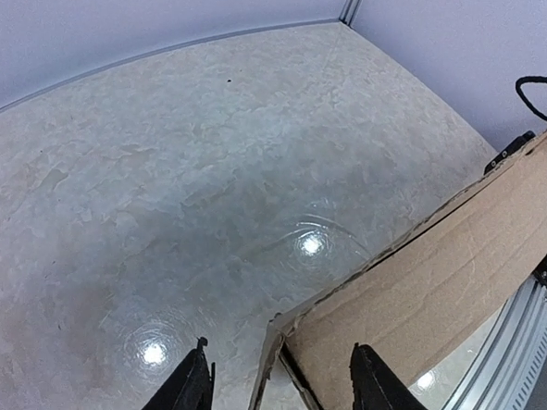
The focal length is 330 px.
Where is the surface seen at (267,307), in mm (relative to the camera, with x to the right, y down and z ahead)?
(-6, 108, 332)

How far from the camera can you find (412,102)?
63.0 centimetres

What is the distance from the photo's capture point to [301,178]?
440 mm

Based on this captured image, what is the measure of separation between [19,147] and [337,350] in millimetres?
475

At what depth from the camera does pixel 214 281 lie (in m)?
0.336

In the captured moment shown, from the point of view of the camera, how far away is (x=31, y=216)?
31.9 centimetres

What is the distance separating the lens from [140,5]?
46.4 centimetres

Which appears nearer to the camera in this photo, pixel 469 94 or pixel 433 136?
pixel 433 136

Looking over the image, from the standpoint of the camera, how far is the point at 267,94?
525 mm

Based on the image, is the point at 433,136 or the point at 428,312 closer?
the point at 428,312

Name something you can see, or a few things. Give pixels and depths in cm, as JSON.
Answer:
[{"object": "long cardboard panel", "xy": [442, 273], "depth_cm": 14.1}]

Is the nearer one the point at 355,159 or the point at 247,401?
the point at 247,401

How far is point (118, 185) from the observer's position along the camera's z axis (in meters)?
0.372

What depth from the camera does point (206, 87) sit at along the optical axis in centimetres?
50.5

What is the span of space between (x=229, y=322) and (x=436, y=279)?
228 millimetres

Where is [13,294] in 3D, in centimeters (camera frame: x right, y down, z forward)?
(-28.1, 9.8, 26.6)

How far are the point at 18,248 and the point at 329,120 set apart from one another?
486 millimetres

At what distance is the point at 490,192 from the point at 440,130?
50.7 centimetres
